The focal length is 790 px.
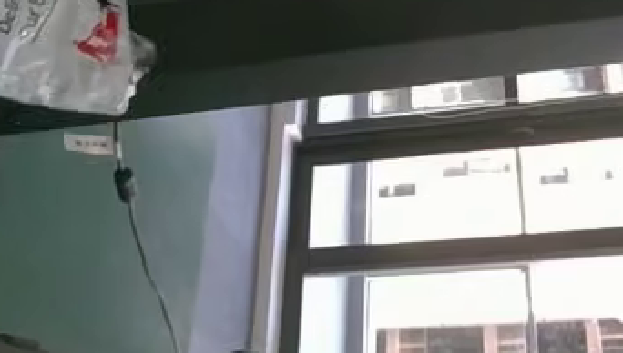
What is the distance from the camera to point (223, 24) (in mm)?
376

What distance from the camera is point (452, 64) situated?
1.152ft

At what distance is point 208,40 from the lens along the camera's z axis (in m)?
0.373

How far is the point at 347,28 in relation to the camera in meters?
0.355

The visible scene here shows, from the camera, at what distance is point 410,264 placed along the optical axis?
2.644 m

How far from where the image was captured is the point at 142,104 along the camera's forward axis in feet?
1.268

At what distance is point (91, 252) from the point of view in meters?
0.509

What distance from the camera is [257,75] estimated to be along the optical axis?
365mm

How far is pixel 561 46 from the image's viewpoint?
1.104ft
